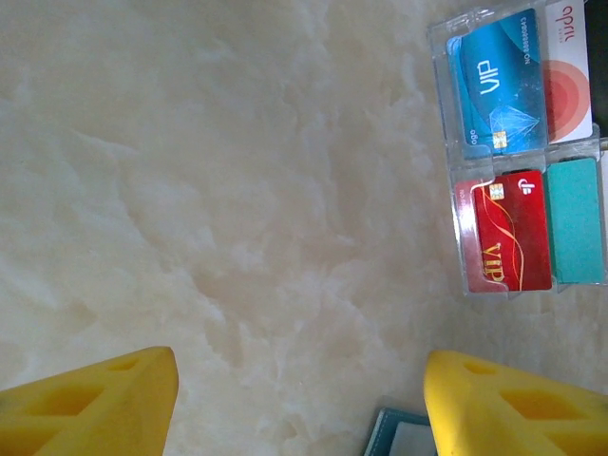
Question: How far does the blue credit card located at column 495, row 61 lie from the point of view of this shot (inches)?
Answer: Approx. 9.6 inches.

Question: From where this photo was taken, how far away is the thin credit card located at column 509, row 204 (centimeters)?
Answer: Approx. 25.7 centimeters.

